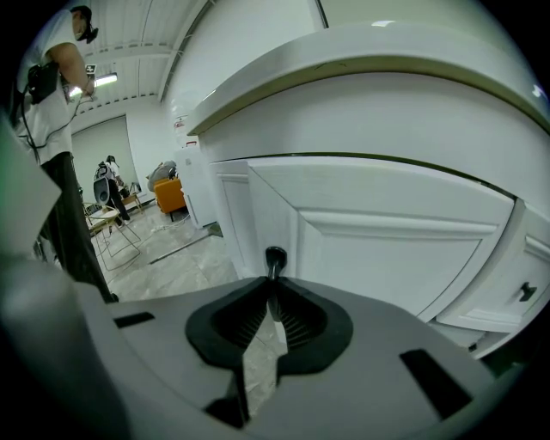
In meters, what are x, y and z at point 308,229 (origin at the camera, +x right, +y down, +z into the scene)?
(0.027, 0.012, 0.103)

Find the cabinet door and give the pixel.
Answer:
(387, 250)

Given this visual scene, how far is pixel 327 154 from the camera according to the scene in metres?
0.14

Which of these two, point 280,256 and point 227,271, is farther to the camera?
point 227,271

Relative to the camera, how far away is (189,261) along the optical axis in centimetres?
88.2

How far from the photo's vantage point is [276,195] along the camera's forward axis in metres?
0.10

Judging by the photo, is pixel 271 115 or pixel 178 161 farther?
pixel 178 161

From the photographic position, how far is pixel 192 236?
1199 millimetres

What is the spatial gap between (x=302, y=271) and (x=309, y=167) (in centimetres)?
9.3

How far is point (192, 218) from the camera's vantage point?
1.29 meters

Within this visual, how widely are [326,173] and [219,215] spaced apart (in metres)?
0.42

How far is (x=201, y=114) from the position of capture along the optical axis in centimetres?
22.0

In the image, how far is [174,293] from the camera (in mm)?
624

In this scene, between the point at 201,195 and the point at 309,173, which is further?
the point at 201,195

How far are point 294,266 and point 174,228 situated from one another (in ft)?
6.03

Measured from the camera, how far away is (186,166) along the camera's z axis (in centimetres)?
107.8

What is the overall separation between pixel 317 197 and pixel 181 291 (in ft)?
3.15

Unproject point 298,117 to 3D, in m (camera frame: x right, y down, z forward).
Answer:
(0.031, -0.128, 0.143)
